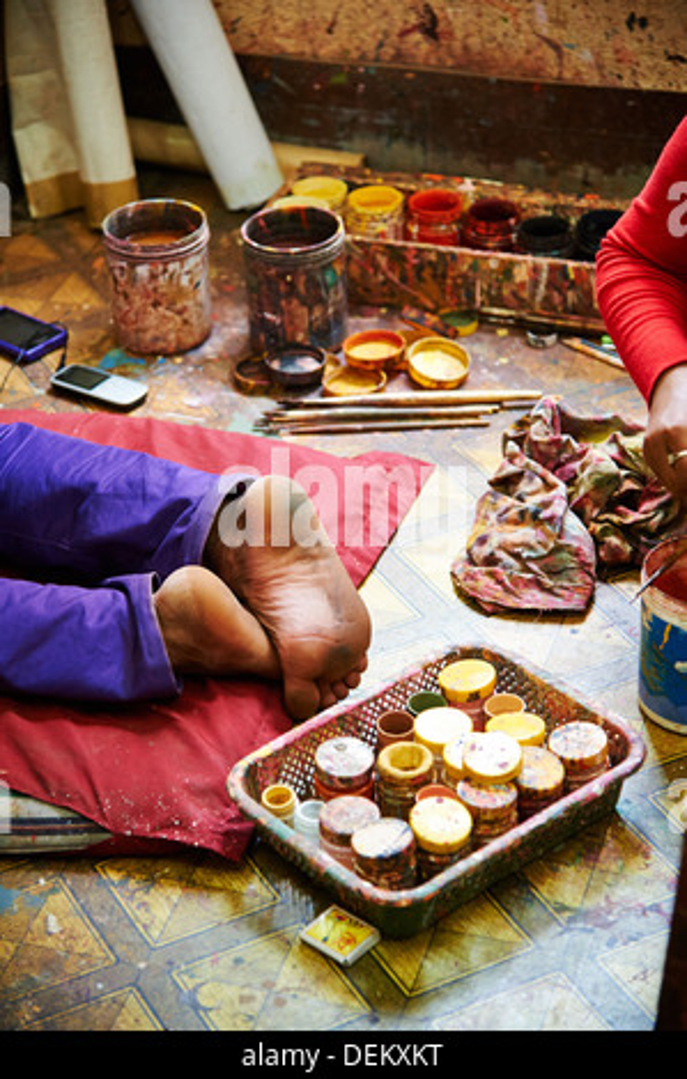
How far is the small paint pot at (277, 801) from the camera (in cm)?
214.8
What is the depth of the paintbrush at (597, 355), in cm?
363.7
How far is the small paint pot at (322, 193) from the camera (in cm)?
409.0
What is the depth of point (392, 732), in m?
2.26
